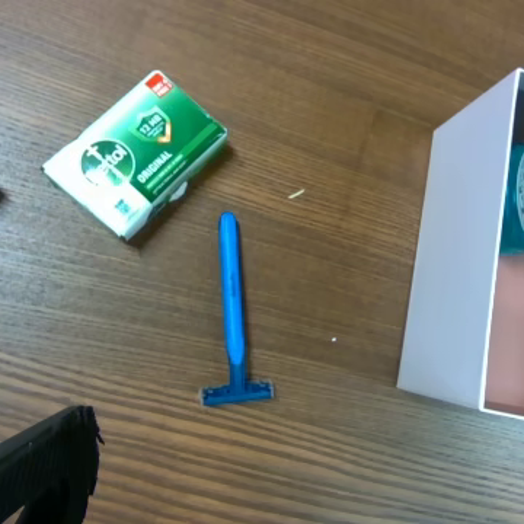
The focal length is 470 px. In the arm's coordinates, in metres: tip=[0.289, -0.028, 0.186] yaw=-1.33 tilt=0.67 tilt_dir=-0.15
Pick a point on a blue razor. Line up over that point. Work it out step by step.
Blue razor: at (243, 390)
Where the gripper would land: (229, 369)
Gap right in the picture ≈ 0.008 m
Gap up in the picture ≈ -0.012 m
Picture right, in the arm's axes = (cos(yaw), sin(yaw)) = (cos(-1.33), sin(-1.33)) = (0.238, -0.971)
Picture up, in the arm's axes = (-sin(yaw), cos(yaw)) = (0.971, 0.238)
Move = gap right · picture right + gap up · picture up = 0.008 · (0.238, -0.971) + (-0.012) · (0.971, 0.238) = (-0.010, -0.011) m
Goal = tip + move = (0.289, -0.028) + (-0.010, -0.011) = (0.279, -0.039) m
Distance to move = √((-0.010)² + (-0.011)²) = 0.015 m
Lined up before the move (within 0.02 m)? 0.015 < 0.02, so yes
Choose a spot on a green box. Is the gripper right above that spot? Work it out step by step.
Green box: at (124, 168)
Where the gripper would land: (229, 369)
Gap right in the picture ≈ -0.063 m
Gap up in the picture ≈ 0.108 m
Picture right, in the arm's axes = (cos(yaw), sin(yaw)) = (cos(-1.33), sin(-1.33)) = (0.238, -0.971)
Picture up, in the arm's axes = (-sin(yaw), cos(yaw)) = (0.971, 0.238)
Move = gap right · picture right + gap up · picture up = -0.063 · (0.238, -0.971) + 0.108 · (0.971, 0.238) = (0.090, 0.087) m
Goal = tip + move = (0.289, -0.028) + (0.090, 0.087) = (0.379, 0.059) m
Distance to move = √(0.090² + 0.087²) = 0.125 m
Lined up (within 0.02 m)? 0.125 ≥ 0.02, so no
